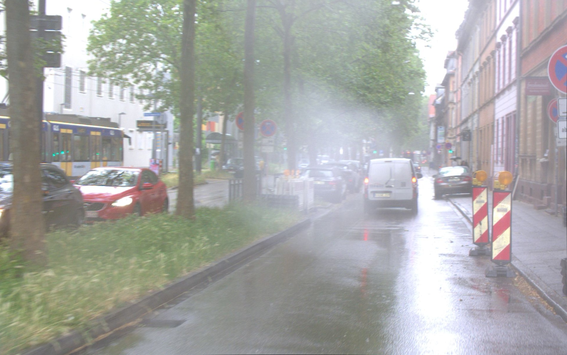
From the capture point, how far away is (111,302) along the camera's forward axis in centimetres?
990

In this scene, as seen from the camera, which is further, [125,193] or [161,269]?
[125,193]

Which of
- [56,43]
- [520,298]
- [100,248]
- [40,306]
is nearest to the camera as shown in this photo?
[40,306]

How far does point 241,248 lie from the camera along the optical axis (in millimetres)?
16770

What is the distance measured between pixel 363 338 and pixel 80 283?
286cm

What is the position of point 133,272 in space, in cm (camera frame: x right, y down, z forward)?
(-157, 104, 1073)

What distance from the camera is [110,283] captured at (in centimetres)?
1007

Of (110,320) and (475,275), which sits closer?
(110,320)

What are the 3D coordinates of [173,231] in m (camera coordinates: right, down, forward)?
(-1.69, 0.90, 15.88)

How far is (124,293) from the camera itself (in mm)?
10122

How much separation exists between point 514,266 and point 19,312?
27.9 ft

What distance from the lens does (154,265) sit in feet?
34.2

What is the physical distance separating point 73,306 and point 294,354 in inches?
81.2

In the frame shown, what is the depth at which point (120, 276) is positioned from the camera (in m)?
10.3

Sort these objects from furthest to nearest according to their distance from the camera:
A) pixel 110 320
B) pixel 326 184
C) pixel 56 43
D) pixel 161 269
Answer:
pixel 326 184 → pixel 56 43 → pixel 161 269 → pixel 110 320

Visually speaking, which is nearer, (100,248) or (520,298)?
(100,248)

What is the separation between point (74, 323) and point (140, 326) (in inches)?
60.1

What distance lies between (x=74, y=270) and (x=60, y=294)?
5.86ft

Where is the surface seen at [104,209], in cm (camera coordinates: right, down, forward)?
(-383, 77, 2184)

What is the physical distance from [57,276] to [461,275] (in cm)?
730

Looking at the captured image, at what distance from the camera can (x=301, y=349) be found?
871cm

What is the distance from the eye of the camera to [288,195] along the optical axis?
30220mm

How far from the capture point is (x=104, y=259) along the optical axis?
11.6 metres
